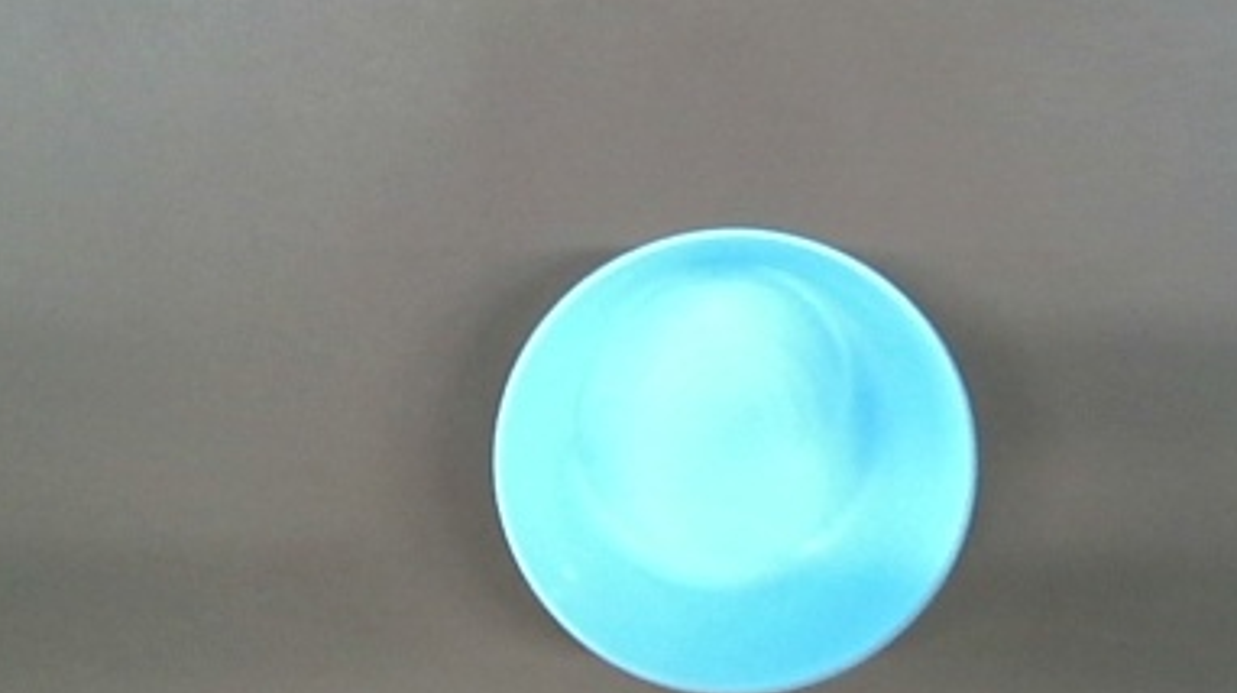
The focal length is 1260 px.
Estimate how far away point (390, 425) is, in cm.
35.8
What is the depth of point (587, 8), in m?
0.34
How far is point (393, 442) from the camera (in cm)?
35.9
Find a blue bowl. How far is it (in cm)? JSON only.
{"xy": [739, 442], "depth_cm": 35.3}
